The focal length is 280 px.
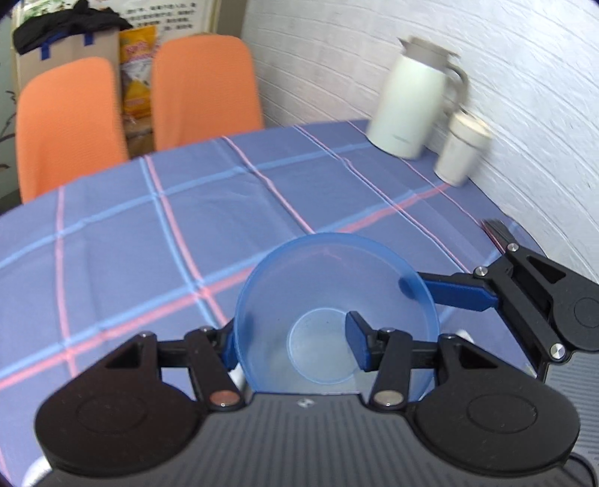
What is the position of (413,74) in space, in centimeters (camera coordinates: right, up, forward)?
(19.6, 32.7, 42.2)

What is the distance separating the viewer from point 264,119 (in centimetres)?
108.9

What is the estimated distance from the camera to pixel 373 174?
1.496 ft

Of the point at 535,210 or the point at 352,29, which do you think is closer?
the point at 535,210

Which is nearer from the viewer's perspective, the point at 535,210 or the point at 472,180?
the point at 535,210

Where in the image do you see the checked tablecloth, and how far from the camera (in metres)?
(150,232), 0.280 metres

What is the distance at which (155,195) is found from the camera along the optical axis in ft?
1.055

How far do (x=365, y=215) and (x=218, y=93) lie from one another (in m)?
0.690

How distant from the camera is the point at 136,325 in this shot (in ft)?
0.683

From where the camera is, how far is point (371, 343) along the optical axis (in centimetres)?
9.6

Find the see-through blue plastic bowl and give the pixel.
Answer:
[333,318]

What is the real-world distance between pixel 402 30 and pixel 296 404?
29.40 inches

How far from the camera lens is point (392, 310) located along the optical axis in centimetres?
13.8

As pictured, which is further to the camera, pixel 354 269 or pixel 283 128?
pixel 283 128

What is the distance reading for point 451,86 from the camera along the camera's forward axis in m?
0.474

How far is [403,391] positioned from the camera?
0.203 ft

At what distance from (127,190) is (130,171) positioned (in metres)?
0.049

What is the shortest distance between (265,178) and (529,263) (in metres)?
0.348

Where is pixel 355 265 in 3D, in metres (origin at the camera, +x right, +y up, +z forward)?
(0.022, -0.008, 0.136)
